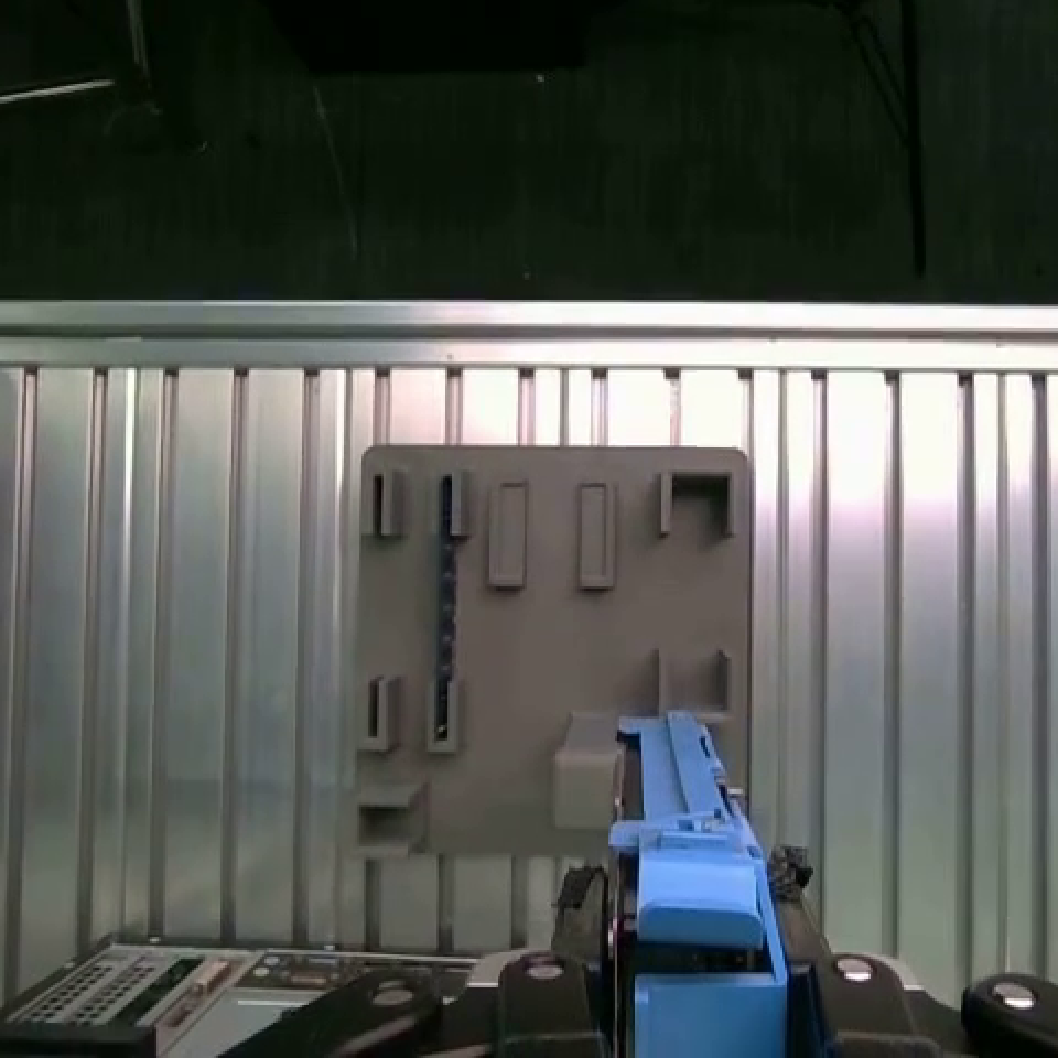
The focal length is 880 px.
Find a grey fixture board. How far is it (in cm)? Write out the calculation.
Location: (549, 594)
Endpoints: (552, 448), (552, 854)
Size in pixels = 854 - 448 = 406 px
Actual size ≈ 21.4 cm
Distance from the camera = focal length · actual size / size in pixels = 880 · 21.4 / 406 = 46.4 cm
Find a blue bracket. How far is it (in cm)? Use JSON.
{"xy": [702, 880], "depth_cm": 12.9}
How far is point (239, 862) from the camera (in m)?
0.467
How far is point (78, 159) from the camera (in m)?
1.305
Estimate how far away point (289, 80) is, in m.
1.299
